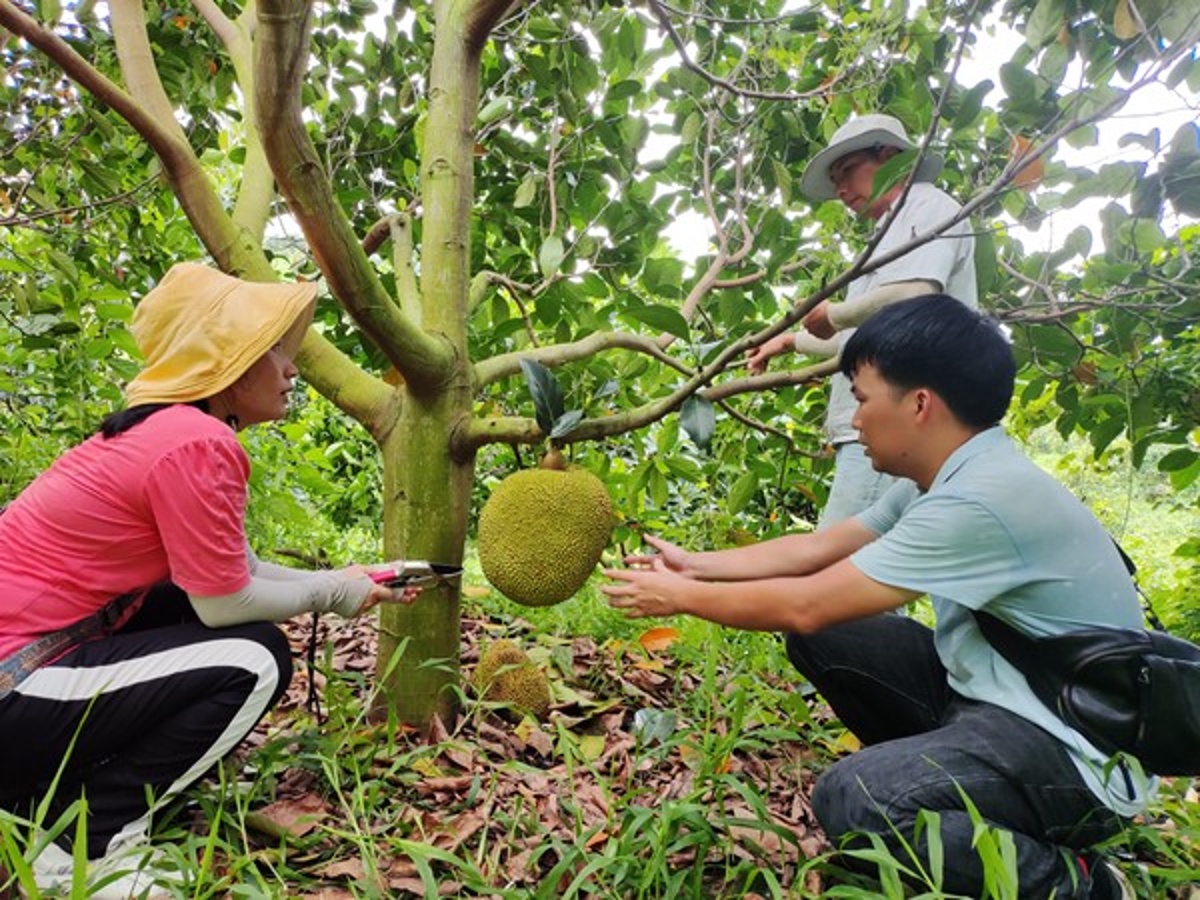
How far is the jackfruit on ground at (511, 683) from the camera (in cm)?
195.4
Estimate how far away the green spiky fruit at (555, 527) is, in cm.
167.6
